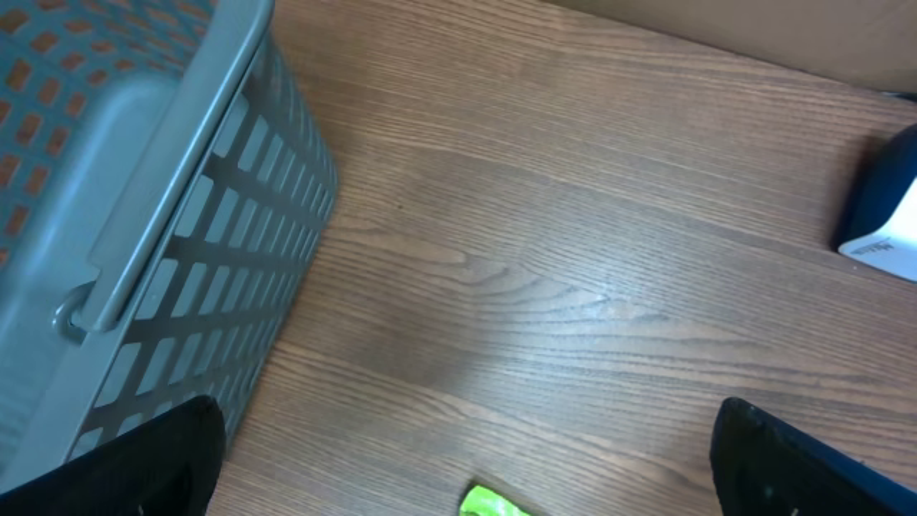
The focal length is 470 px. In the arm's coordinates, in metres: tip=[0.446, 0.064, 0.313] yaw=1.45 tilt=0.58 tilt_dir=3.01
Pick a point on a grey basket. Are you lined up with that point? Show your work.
Grey basket: pixel (169, 178)
Spot straight below the gripper: (457, 340)
Offset right in the picture ≈ -0.094 m
Offset up in the picture ≈ 0.065 m
Picture right, in the arm's axes = (cos(yaw), sin(yaw)) = (cos(1.45), sin(1.45)) = (0.121, 0.993)
Picture up, in the arm's axes = (-sin(yaw), cos(yaw)) = (-0.993, 0.121)
Move = offset right × picture right + offset up × picture up = -0.094 × (0.121, 0.993) + 0.065 × (-0.993, 0.121) = (-0.076, -0.085) m
Goal = tip + move = (0.446, 0.064) + (-0.076, -0.085) = (0.370, -0.021) m
Length of the move = √((-0.076)² + (-0.085)²) = 0.114 m
Lined up (within 0.02 m)? 0.114 ≥ 0.02, so no
